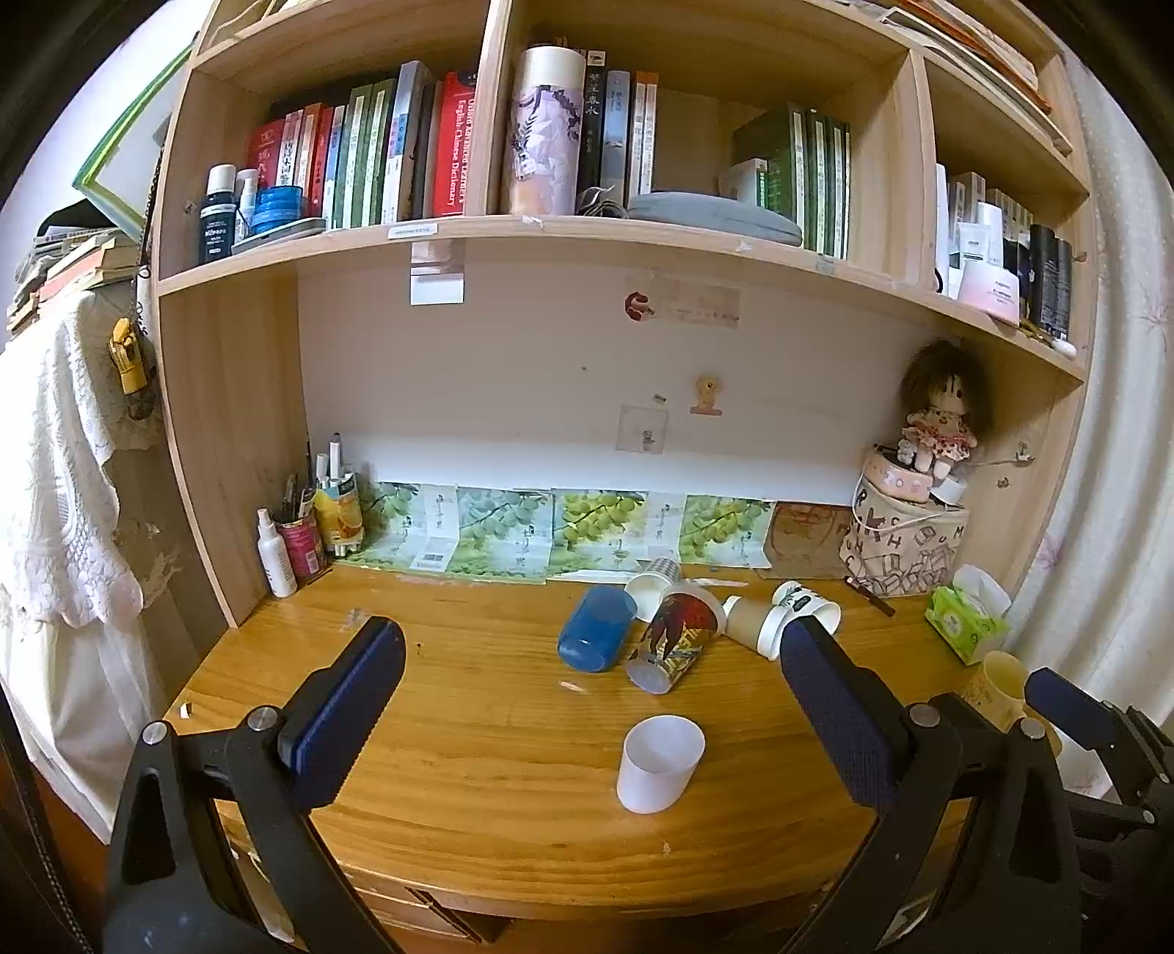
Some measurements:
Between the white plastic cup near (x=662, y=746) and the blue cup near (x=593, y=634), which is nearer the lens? white plastic cup
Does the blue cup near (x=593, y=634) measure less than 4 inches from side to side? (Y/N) Y
